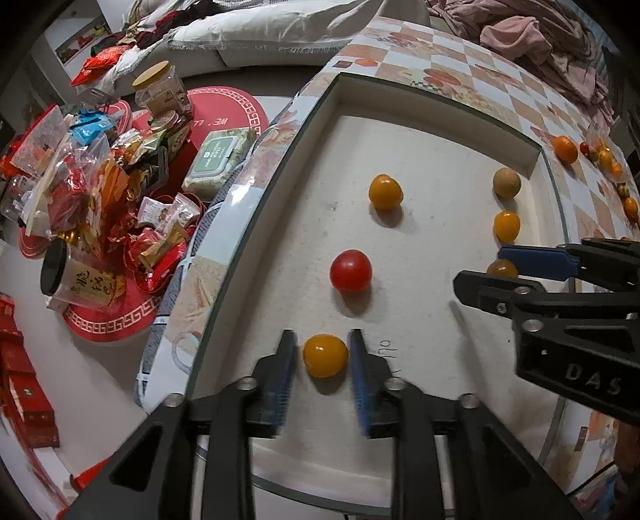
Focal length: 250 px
<question>How far away from the viewer does the orange fruit at 385,192 sit? (Unit: cm)</question>
<answer>13.8</answer>
<question>How far away from the viewer does the dark amber fruit at 501,268 sit? (Unit: cm)</question>
<answer>12.0</answer>
<question>How far away from the viewer does the yellow tomato at 325,355 sit? (Unit: cm)</question>
<answer>11.1</answer>
<question>How far away from the viewer does the wipes pack at 218,158 sit? (Unit: cm)</question>
<answer>35.4</answer>
<question>How far away from the viewer does the red tomato at 351,271 sit? (Unit: cm)</question>
<answer>12.1</answer>
<question>How far away from the viewer does the shallow white tray at 440,119 sit? (Unit: cm)</question>
<answer>17.6</answer>
<question>Estimate how far from the lens the spot at pixel 410,187 is. (Unit: cm)</question>
<answer>16.0</answer>
